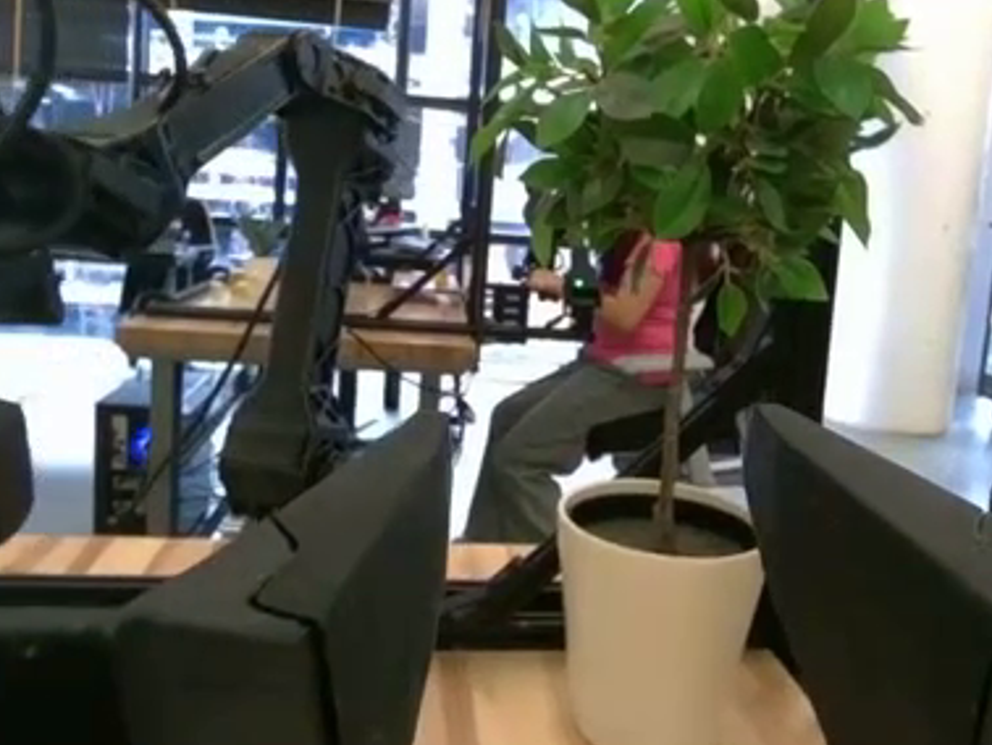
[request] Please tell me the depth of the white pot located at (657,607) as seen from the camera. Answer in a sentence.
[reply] I'd estimate 490 millimetres.
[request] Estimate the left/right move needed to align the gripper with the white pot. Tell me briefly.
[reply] 69 millimetres right to line up with the white pot.
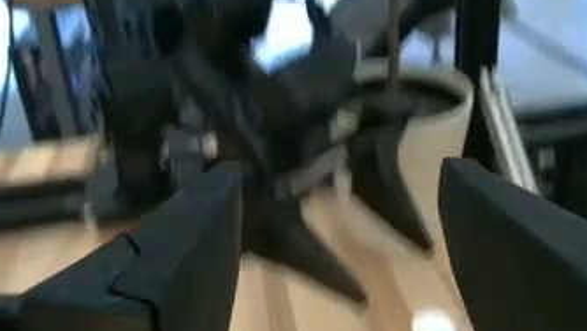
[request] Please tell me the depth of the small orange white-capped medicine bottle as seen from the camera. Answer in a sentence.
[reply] I'd estimate 353 millimetres.
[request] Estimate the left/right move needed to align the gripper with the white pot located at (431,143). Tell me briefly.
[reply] 104 millimetres right to line up with the white pot.
